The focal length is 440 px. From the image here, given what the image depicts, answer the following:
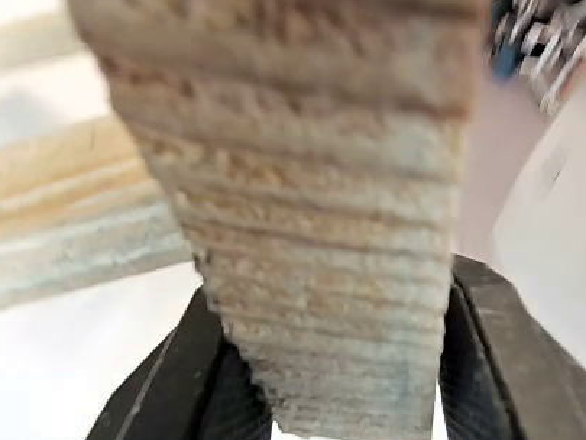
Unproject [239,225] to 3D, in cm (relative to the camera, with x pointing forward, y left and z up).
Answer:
(5.6, 0.7, -0.1)

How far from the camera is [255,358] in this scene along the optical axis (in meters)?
0.066

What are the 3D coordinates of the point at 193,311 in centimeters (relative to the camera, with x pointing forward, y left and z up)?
(7.1, 1.5, -1.5)

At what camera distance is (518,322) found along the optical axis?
2.37 inches

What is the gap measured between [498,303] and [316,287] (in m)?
0.029

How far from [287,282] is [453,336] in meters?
0.029

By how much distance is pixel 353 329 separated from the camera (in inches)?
2.38

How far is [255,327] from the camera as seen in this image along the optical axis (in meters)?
0.063

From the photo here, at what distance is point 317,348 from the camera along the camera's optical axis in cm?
6.4

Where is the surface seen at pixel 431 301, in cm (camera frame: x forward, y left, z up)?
(5.6, -1.8, -1.1)

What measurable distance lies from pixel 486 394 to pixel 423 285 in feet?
0.055

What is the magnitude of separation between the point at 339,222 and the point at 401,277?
1.1 cm

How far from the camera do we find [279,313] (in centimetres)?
6.1

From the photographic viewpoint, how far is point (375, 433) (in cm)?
7.6

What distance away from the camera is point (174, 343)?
0.215 feet

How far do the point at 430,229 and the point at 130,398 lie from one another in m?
0.045

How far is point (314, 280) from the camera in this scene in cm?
5.7
